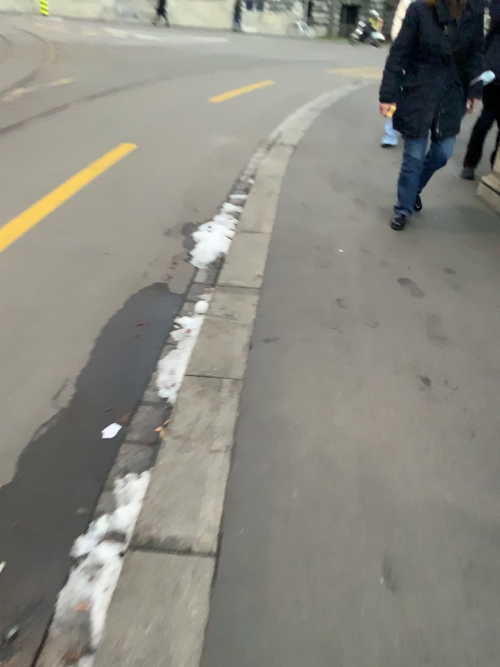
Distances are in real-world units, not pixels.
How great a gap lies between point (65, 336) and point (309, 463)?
1361mm

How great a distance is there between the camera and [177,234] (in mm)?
3691

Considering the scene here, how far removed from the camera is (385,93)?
3.36 m

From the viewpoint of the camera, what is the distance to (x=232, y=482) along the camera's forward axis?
5.59 ft

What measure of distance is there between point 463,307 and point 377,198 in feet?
5.61

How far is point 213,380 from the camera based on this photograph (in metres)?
2.15

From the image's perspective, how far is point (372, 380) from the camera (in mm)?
2195

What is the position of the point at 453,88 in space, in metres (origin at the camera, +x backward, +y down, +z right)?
(-3.35, -1.45, 1.24)

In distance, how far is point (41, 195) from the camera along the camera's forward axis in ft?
13.8

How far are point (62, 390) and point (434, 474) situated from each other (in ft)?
4.70

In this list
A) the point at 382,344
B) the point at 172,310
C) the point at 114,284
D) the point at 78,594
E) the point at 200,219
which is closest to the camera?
the point at 78,594

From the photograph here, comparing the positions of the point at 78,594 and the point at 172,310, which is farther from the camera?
the point at 172,310

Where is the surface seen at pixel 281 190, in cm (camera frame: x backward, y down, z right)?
(-427, -106, 25)

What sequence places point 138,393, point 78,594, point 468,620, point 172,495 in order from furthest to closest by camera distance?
point 138,393 → point 172,495 → point 78,594 → point 468,620

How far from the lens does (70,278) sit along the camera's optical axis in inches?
120

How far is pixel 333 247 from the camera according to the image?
131 inches

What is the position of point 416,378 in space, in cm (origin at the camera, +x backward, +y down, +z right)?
(-222, 21, 68)

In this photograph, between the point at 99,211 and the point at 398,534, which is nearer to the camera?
the point at 398,534

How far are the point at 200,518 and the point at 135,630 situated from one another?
36 centimetres

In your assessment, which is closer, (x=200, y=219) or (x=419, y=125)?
(x=419, y=125)

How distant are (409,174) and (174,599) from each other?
3.04 m

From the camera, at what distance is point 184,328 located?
8.73ft

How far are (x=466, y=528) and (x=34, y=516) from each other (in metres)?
1.29
